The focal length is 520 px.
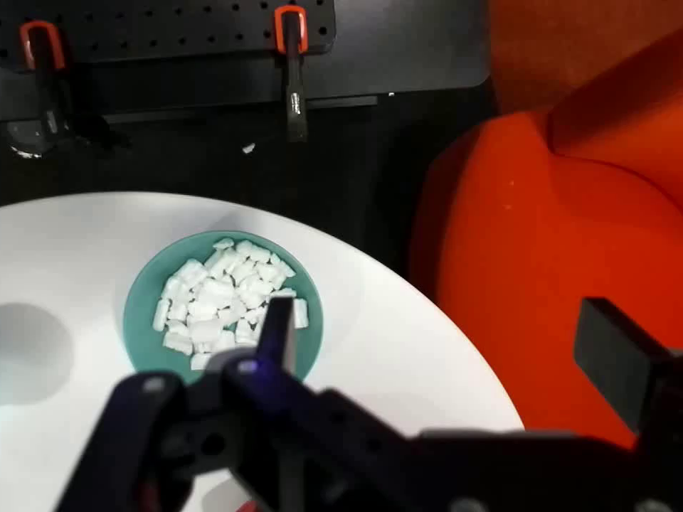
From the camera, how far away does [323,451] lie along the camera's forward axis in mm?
84

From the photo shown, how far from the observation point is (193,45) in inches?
18.49

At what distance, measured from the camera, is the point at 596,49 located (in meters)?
1.337

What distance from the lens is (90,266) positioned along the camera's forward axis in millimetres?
493

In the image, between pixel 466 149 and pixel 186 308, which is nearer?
pixel 186 308

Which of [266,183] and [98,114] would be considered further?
[266,183]

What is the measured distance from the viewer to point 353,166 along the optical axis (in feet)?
4.424

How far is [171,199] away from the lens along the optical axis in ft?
1.623

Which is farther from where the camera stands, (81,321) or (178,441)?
(81,321)

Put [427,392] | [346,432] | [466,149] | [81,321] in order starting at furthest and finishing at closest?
[466,149]
[427,392]
[81,321]
[346,432]

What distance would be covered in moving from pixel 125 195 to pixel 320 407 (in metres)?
0.449

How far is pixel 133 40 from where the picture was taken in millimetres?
462

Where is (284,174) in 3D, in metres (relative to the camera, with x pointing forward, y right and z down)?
(1.329, -0.144, -0.208)

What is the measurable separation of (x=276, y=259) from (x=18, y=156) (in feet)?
3.370

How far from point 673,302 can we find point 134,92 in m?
0.972

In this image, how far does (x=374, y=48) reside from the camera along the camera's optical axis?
1.649 feet

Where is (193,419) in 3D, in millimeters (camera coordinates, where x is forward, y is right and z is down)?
(109, -31, 34)

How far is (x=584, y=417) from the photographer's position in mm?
961

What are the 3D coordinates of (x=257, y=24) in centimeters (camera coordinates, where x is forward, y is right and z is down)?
(47.5, -7.7, -21.1)

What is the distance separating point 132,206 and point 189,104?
110mm

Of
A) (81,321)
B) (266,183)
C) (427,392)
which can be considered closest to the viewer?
(81,321)

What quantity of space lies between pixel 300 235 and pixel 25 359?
0.948 feet

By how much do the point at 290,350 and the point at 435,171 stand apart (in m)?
0.992
